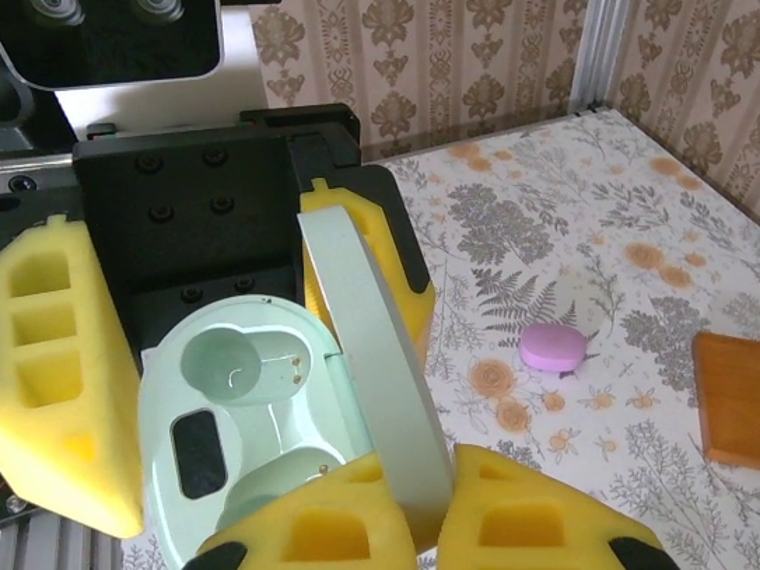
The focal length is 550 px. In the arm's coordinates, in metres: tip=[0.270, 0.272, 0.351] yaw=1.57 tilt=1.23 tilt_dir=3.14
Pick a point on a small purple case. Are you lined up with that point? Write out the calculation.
Small purple case: at (553, 348)
Going straight down, the gripper lands at: (426, 478)
Gap right in the image ≈ 0.121 m
Gap up in the image ≈ 0.257 m
Image right, in the arm's axes = (cos(yaw), sin(yaw)) = (cos(1.57), sin(1.57)) = (0.001, 1.000)
Image up, in the arm's axes = (-sin(yaw), cos(yaw)) = (-1.000, 0.001)
Move = gap right * image right + gap up * image up = 0.121 * (0.001, 1.000) + 0.257 * (-1.000, 0.001) = (-0.257, 0.121) m
Target = tip + move = (0.270, 0.272) + (-0.257, 0.121) = (0.013, 0.393) m
Length of the move = sqrt((-0.257)^2 + 0.121^2) = 0.284 m
Lined up (within 0.02 m)? 0.284 >= 0.02, so no
